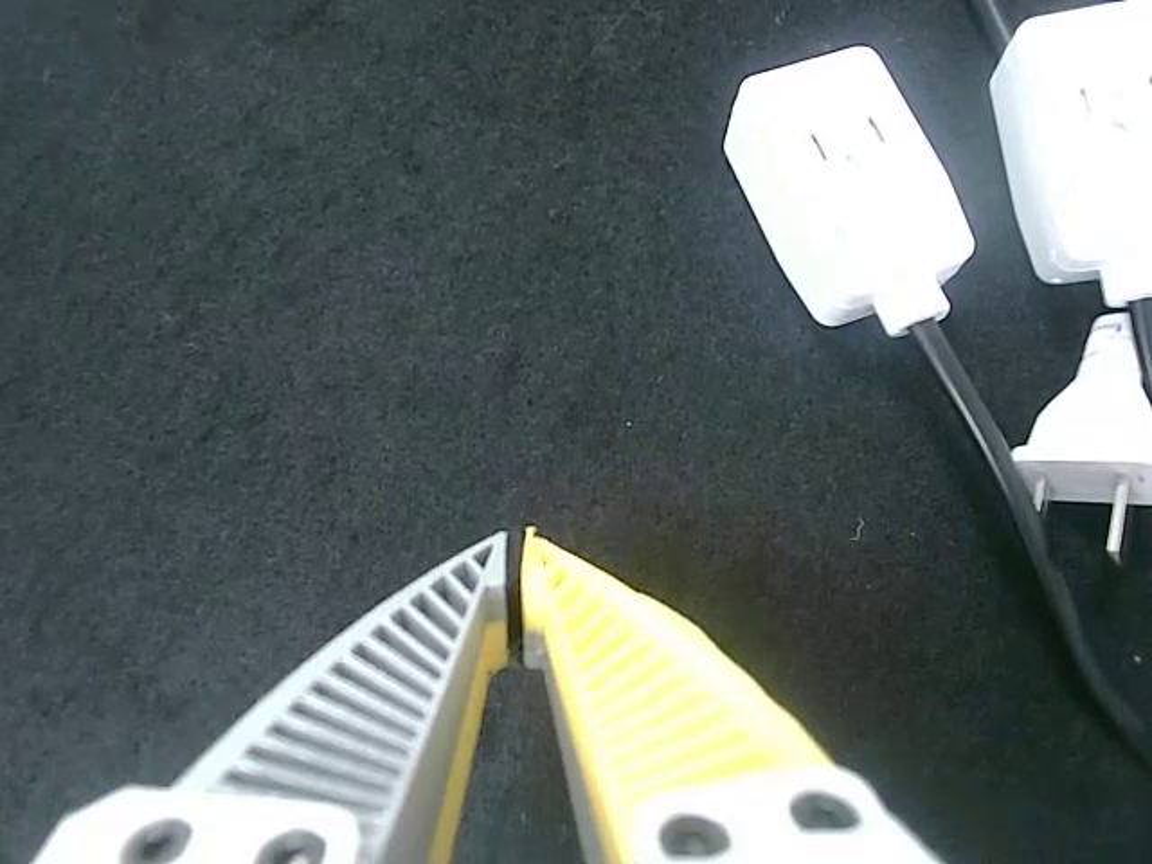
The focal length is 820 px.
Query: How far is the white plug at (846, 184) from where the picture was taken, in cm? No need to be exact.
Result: Roughly 15 centimetres.
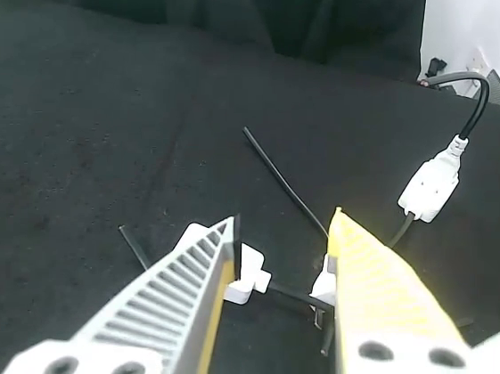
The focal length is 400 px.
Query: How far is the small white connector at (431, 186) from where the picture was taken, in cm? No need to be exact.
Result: Roughly 30 centimetres.
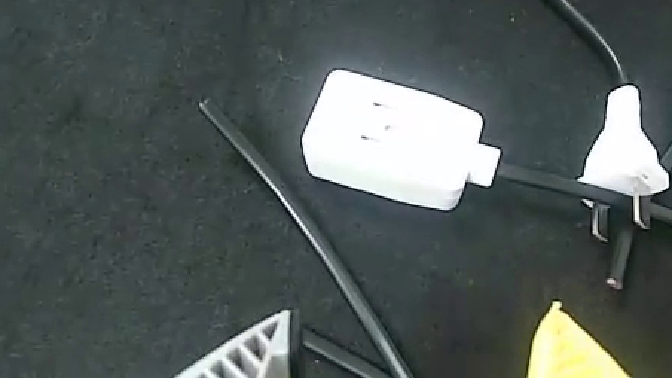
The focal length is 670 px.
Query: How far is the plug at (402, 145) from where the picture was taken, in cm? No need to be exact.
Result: Roughly 20 centimetres.
